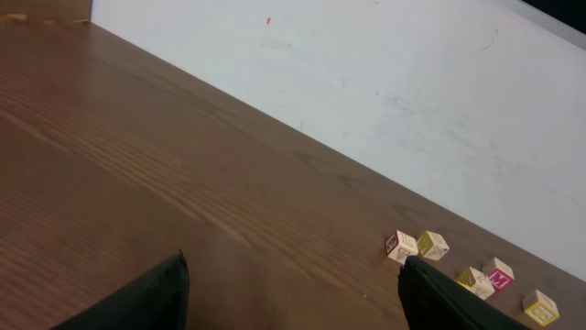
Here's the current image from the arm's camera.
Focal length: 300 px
Not the length, the width: how wide is the bee block at (x=401, y=244)? Answer: 3.8 centimetres
Distance of the yellow cube at (x=540, y=307) relative to the bee block at (x=401, y=244)? Answer: 24.4 centimetres
